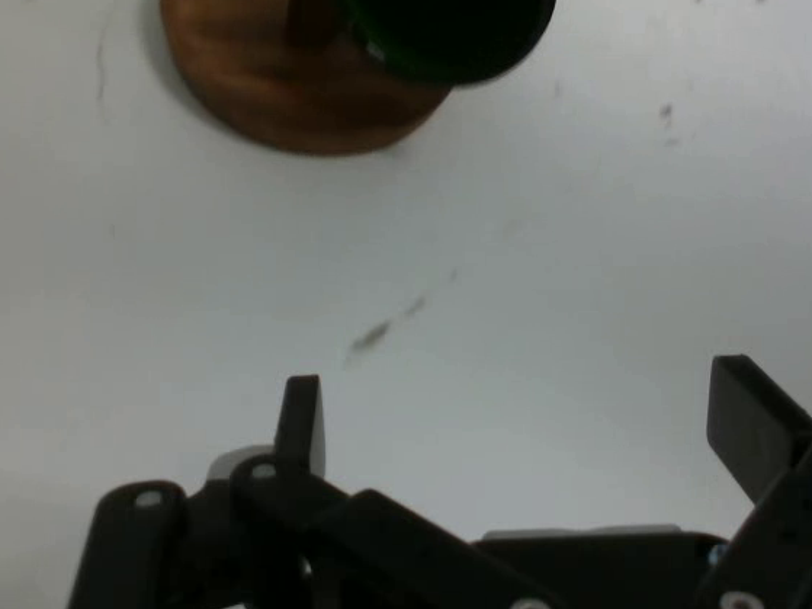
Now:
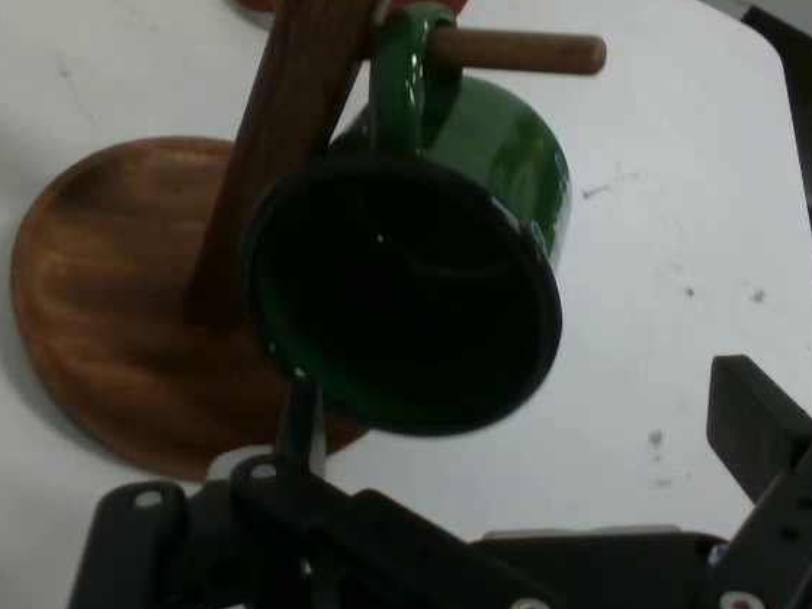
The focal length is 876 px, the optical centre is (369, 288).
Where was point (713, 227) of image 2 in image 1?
out of view
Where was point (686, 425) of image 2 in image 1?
[692, 100]
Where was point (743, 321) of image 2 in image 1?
[745, 18]
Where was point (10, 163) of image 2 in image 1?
out of view
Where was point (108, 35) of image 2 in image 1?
out of view
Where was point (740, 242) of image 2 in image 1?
out of view
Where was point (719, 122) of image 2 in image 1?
out of view
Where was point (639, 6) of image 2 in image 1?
out of view
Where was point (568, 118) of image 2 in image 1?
out of view
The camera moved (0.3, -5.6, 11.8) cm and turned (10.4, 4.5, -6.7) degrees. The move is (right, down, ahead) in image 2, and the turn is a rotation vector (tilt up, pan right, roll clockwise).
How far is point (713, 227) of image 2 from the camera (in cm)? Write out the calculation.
Match in image 1: out of view, so can't triangulate
Depth by eye ≈ 51.4 cm
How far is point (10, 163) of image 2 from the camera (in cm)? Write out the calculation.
Match in image 1: out of view, so can't triangulate
Depth by eye ≈ 35.0 cm
